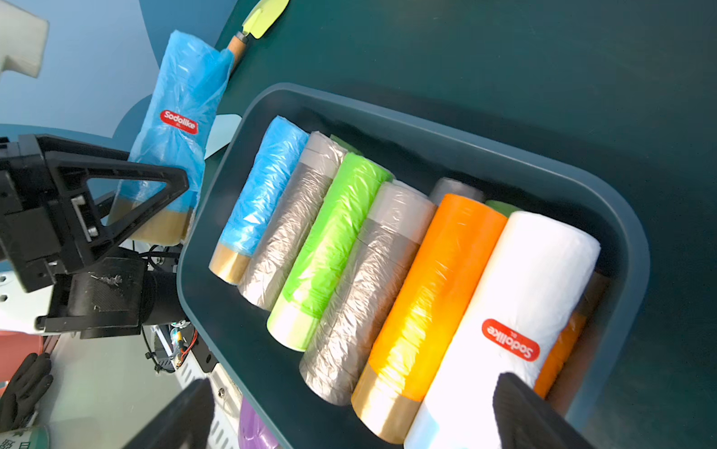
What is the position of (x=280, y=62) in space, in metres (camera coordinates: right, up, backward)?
(-0.116, 0.220, -0.441)

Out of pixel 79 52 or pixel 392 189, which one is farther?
pixel 79 52

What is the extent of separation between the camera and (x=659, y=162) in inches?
8.86

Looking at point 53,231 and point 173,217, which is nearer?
point 53,231

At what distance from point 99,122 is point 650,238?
28.39 inches

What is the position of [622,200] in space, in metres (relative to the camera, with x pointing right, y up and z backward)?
(0.137, 0.011, -0.170)

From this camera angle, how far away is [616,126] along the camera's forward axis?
0.241 metres

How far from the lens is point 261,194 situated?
0.895ft

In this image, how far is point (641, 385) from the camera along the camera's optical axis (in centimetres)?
20.4

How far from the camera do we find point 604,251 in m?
0.186

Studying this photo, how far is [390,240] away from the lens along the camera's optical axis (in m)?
0.211

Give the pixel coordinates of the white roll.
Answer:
[517, 307]

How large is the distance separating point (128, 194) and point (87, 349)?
51.9 centimetres

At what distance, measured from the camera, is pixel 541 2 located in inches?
11.27

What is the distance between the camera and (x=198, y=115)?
21.6 centimetres

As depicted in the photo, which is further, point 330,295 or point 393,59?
point 393,59

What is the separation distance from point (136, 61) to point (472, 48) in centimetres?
52.9

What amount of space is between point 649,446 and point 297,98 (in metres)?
0.359
